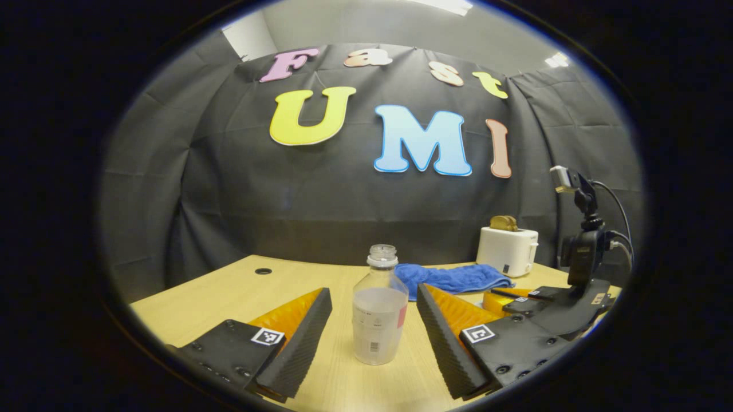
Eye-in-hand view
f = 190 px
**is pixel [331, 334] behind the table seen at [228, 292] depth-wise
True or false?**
False.

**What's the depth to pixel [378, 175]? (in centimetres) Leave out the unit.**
62.6

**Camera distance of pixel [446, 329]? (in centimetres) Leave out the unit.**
7.1

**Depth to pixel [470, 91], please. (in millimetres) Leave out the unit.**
644

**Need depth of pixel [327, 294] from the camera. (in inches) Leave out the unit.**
5.2

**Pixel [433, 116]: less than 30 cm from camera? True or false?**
False.

